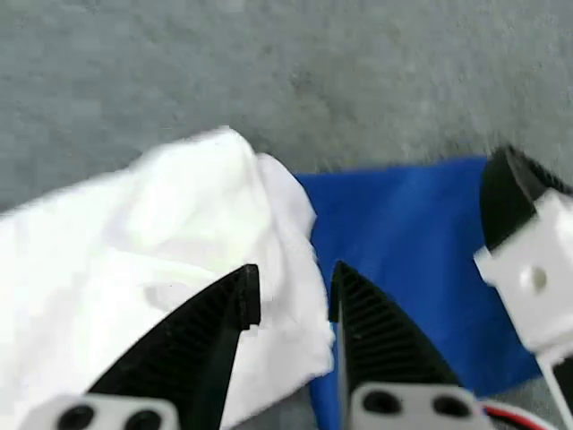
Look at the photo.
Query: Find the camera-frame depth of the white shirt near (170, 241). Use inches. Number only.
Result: 8.3
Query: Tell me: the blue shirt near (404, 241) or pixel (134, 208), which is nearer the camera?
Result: pixel (134, 208)
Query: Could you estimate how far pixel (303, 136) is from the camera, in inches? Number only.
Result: 9.7
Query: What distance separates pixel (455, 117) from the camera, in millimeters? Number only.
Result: 291
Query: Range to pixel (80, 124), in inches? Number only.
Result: 8.1
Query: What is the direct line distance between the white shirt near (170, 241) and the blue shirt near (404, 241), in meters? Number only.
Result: 0.134
